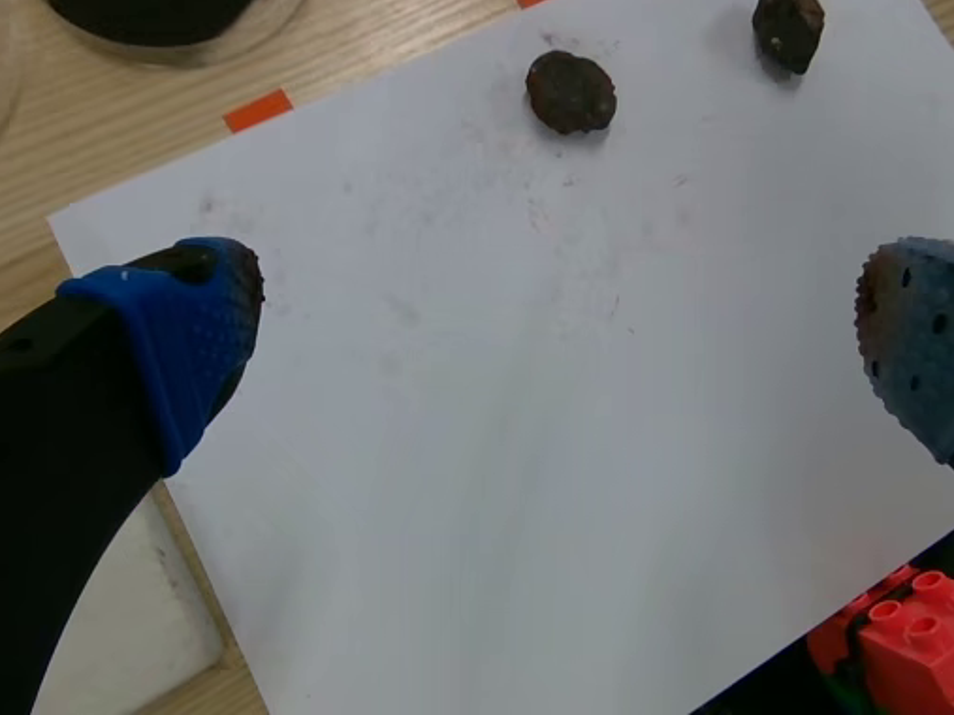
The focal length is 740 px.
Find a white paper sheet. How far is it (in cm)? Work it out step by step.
Pixel: (556, 450)
Endpoints: (479, 33), (760, 661)
Span in pixels = sqrt((760 - 479)^2 + (661 - 33)^2) = 688 px
Actual span ≈ 20.9 cm
Distance from the camera = focal length * actual span / span in pixels = 740 * 20.9 / 688 = 22.5 cm
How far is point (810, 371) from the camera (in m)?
0.231
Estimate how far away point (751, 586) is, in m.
0.216
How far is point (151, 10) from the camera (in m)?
0.225
